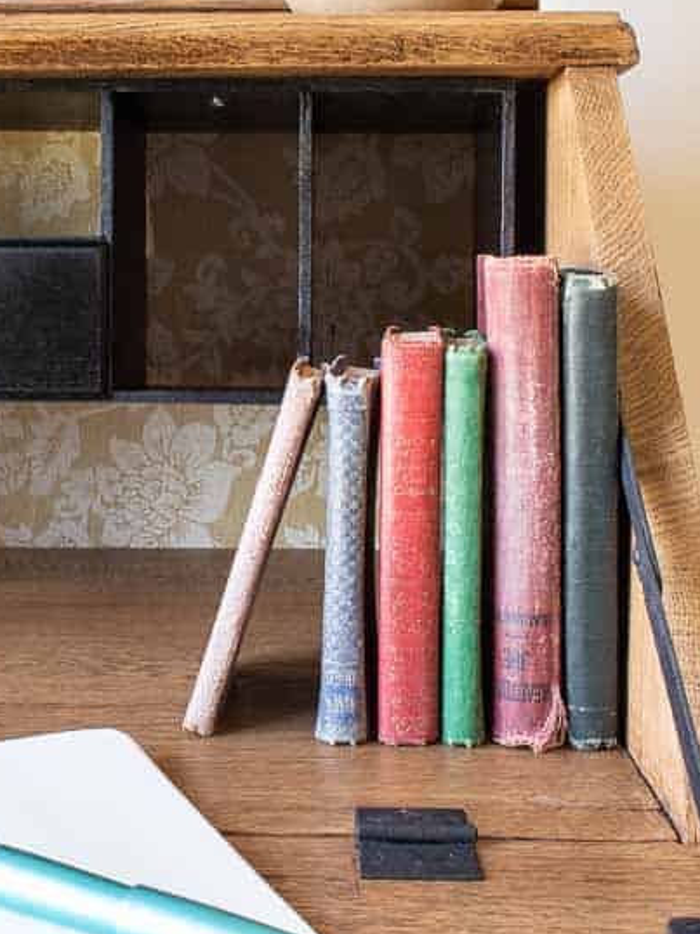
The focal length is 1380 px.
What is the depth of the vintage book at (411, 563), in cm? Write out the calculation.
Endpoints: (411, 331), (406, 745)
Real span: about 22.7 cm
Span in the image = sqrt((411 - 406)^2 + (745 - 331)^2) = 414 px
Distance from the camera = focal length * real span / span in the image = 1380 * 22.7 / 414 = 75.7 cm
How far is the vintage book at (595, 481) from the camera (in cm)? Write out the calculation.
Endpoints: (591, 272), (589, 750)
Real span: about 25.8 cm
Span in the image = sqrt((591 - 589)^2 + (750 - 272)^2) = 478 px
Distance from the camera = focal length * real span / span in the image = 1380 * 25.8 / 478 = 74.5 cm
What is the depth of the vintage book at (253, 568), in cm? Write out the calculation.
Endpoints: (312, 365), (196, 735)
Real span: about 21.7 cm
Span in the image = sqrt((312 - 196)^2 + (735 - 365)^2) = 388 px
Distance from the camera = focal length * real span / span in the image = 1380 * 21.7 / 388 = 77.2 cm
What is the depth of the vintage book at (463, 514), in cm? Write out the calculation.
Endpoints: (466, 336), (463, 747)
Real span: about 22.5 cm
Span in the image = sqrt((466 - 463)^2 + (747 - 336)^2) = 411 px
Distance from the camera = focal length * real span / span in the image = 1380 * 22.5 / 411 = 75.5 cm
